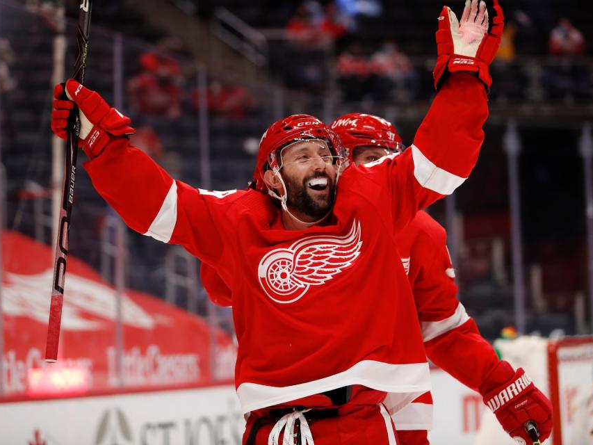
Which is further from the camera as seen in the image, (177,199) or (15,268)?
(15,268)

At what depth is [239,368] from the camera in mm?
4262

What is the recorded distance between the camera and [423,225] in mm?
5417

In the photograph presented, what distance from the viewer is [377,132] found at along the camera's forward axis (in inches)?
220

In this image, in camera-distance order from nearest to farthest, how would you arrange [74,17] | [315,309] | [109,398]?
1. [315,309]
2. [109,398]
3. [74,17]

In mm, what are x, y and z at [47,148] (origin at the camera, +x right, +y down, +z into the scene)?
(-1124, -334, 8442)

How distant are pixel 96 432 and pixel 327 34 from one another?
12254 millimetres

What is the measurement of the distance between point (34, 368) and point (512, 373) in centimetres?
311

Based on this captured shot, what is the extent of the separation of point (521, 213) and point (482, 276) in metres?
1.13

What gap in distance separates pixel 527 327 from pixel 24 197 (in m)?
5.91

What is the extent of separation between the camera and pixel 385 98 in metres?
16.1

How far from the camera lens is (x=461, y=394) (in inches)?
382

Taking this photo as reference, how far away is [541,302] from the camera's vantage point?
13603 millimetres

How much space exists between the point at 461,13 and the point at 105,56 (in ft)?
16.5

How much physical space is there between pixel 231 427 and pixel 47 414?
1.55 m

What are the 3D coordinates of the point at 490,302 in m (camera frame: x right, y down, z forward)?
(1.35, 0.55, 12.96)

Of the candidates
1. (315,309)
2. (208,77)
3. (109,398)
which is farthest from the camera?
(208,77)

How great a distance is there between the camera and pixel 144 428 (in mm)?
7010

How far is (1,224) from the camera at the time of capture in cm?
788

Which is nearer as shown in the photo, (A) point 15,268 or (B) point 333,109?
(A) point 15,268

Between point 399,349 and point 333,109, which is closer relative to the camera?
point 399,349

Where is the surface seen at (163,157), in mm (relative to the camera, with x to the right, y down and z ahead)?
(-742, -361, 10385)

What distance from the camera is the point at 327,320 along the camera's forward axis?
4062mm
